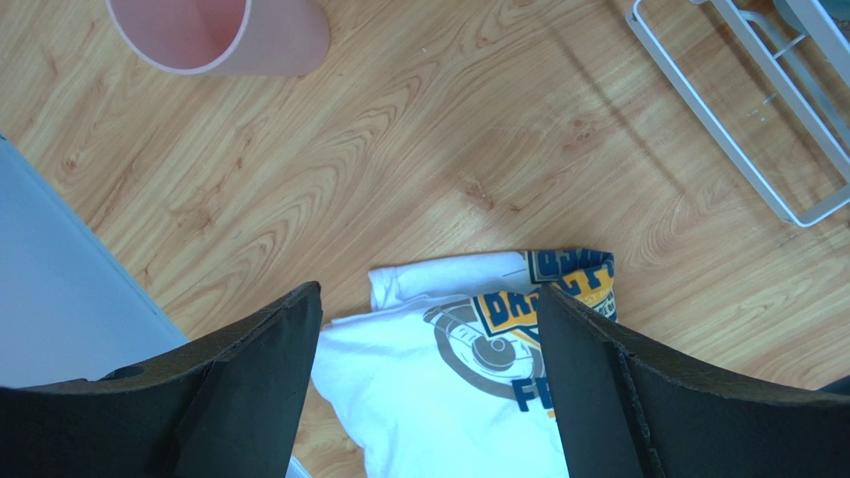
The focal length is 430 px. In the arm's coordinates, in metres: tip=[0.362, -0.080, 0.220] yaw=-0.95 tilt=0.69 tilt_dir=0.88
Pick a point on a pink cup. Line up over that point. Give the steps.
Pink cup: pixel (214, 34)
Spot straight below the gripper: (485, 214)
Error right in the picture ≈ -0.185 m
Error up in the picture ≈ 0.128 m
Picture right, in the arm's axes = (cos(yaw), sin(yaw)) = (cos(-0.95), sin(-0.95)) = (0.582, -0.813)
Picture up, in the arm's axes = (-sin(yaw), cos(yaw)) = (0.813, 0.582)
Move = error right × picture right + error up × picture up = -0.185 × (0.582, -0.813) + 0.128 × (0.813, 0.582) = (-0.004, 0.225) m
Target = tip + move = (0.362, -0.080) + (-0.004, 0.225) = (0.358, 0.145) m
Distance to move = √((-0.004)² + 0.225²) = 0.225 m
Lined up before the move (within 0.02 m)? 0.225 ≥ 0.02, so no
